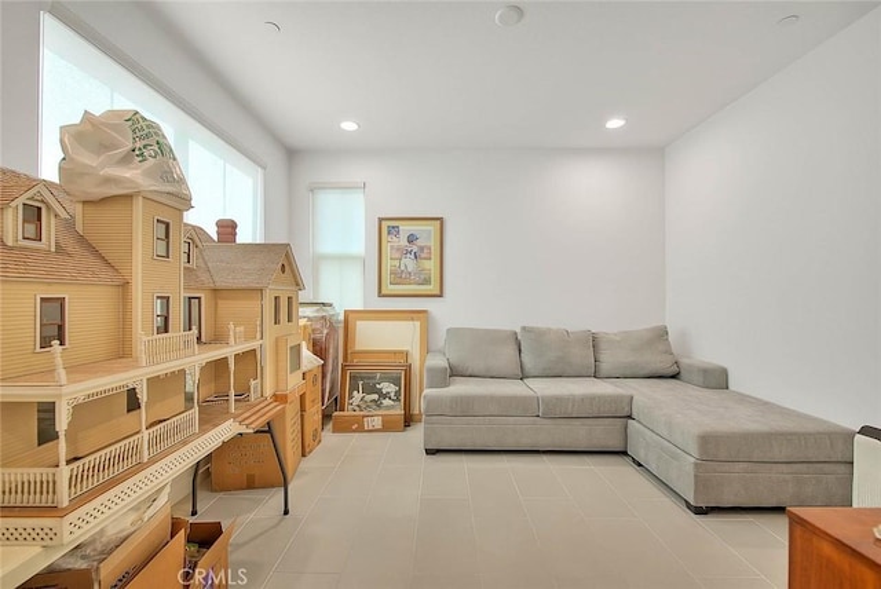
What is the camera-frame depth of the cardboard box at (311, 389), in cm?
296.9
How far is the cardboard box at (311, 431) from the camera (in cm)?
293.8
